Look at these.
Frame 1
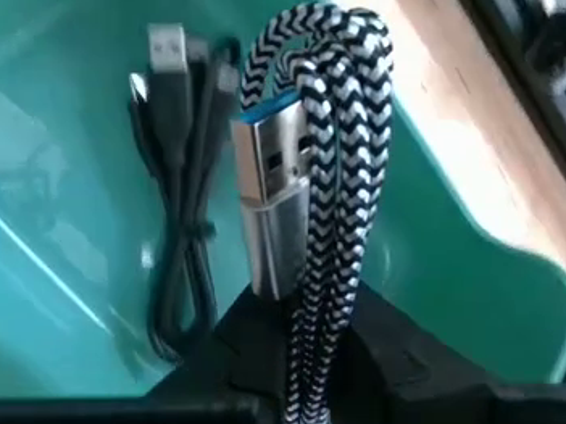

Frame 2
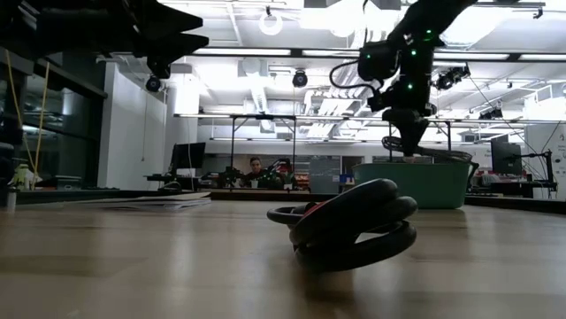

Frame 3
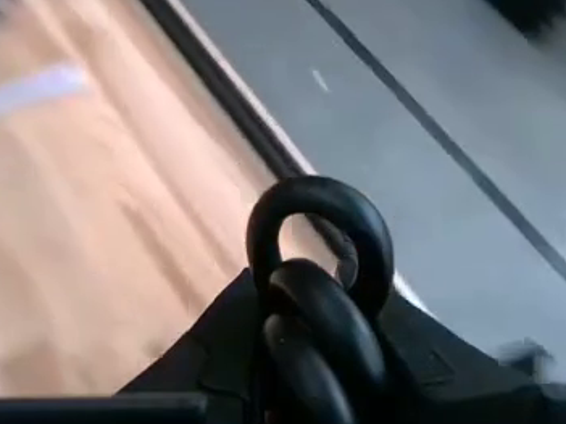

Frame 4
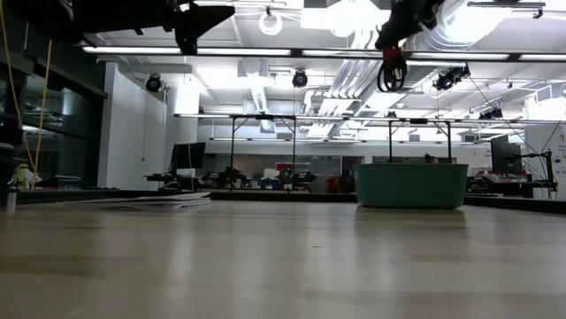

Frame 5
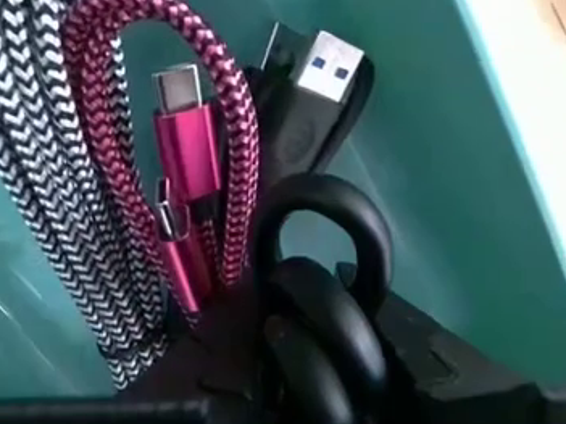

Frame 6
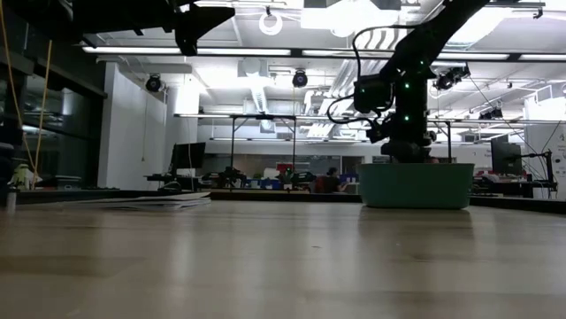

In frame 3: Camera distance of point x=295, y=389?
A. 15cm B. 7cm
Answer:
B.
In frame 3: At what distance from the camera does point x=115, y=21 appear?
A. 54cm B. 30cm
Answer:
A.
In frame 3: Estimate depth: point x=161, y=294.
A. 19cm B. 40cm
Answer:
B.
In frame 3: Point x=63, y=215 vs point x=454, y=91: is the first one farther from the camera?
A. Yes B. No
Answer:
B.
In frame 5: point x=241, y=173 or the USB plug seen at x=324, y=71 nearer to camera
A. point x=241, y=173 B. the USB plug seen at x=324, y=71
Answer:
A.
